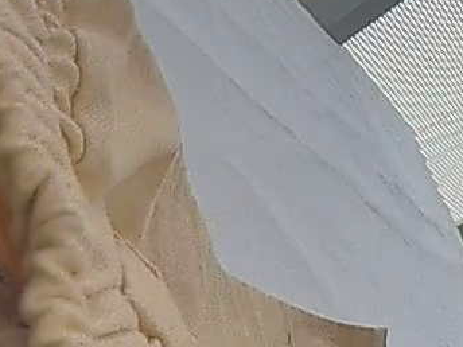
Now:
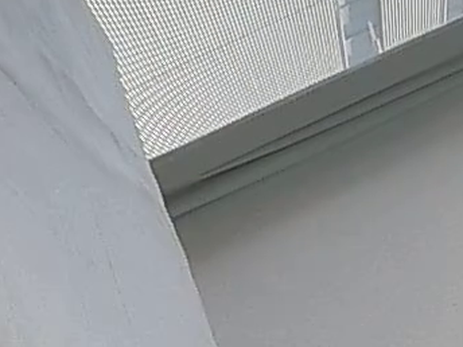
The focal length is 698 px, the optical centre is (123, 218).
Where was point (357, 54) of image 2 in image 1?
out of view
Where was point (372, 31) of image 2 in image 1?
out of view
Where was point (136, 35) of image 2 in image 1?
[435, 113]
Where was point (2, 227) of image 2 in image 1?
[403, 334]
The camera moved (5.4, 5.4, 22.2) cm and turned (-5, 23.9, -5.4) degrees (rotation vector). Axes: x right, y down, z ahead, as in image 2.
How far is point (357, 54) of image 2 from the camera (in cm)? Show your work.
In image 1: out of view, so can't triangulate
Depth by eye ≈ 199.3 cm
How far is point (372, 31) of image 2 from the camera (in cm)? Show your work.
In image 1: out of view, so can't triangulate
Depth by eye ≈ 192.2 cm
